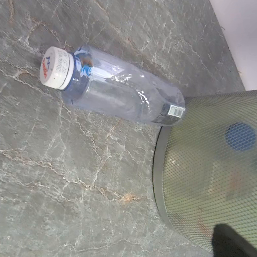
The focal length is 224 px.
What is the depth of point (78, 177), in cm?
24.6
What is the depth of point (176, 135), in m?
0.309
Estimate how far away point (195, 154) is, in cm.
28.1
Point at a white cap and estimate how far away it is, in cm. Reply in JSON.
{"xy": [58, 68], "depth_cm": 18.3}
